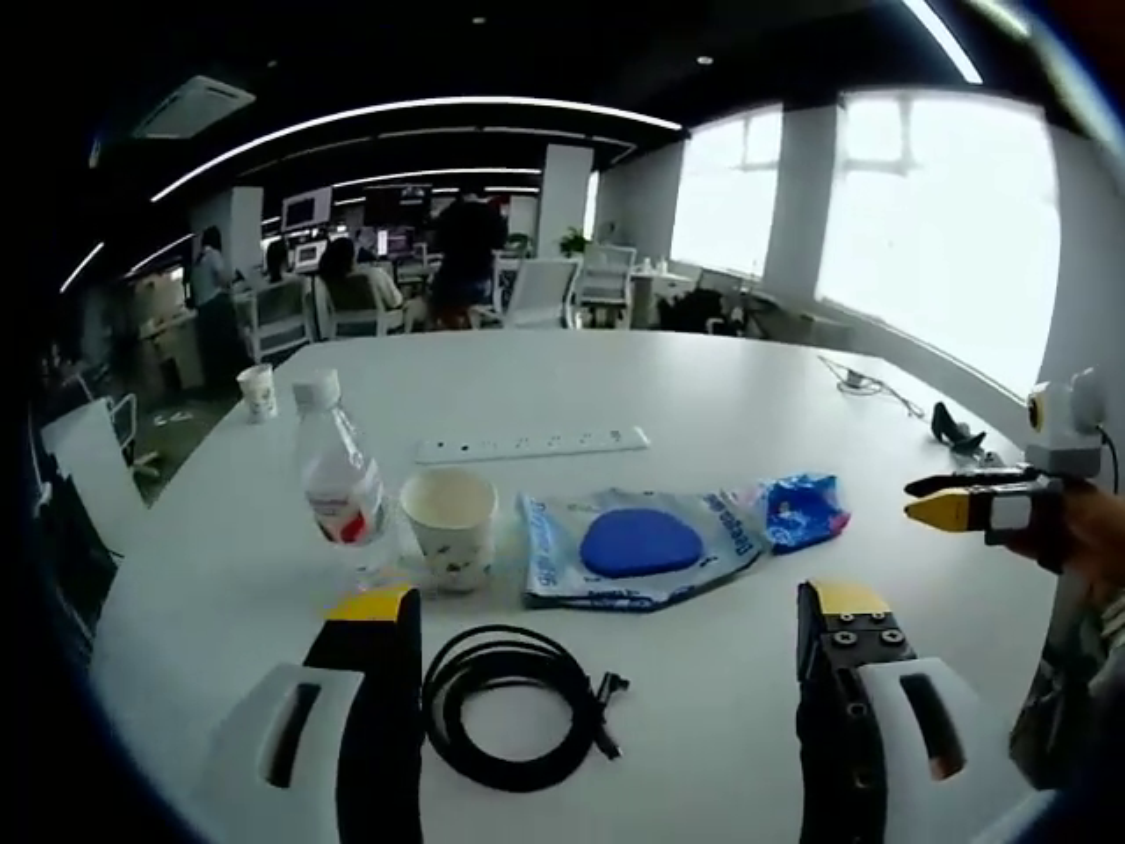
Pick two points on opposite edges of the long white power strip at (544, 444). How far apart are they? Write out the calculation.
Actual size ≈ 30.7 cm
Opposite edges: (416, 452), (648, 439)
Size in pixels = sqrt((648 - 416)^2 + (452 - 439)^2) = 232 px
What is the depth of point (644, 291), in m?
3.150
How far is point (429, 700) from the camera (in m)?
0.172
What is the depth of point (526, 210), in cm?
512.7
